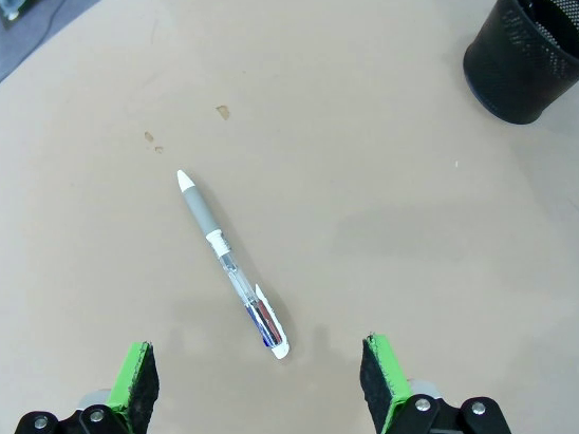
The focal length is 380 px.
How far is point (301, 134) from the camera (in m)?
0.252
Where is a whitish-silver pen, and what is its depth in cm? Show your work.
Location: (230, 268)
Endpoints: (181, 170), (284, 355)
Size in the image = sqrt((284 - 181)^2 + (355 - 170)^2) = 212 px
Actual size: about 13.9 cm
Depth = focal length * actual size / size in the image = 380 * 13.9 / 212 = 24.9 cm
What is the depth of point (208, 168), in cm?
25.9
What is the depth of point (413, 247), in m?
0.233
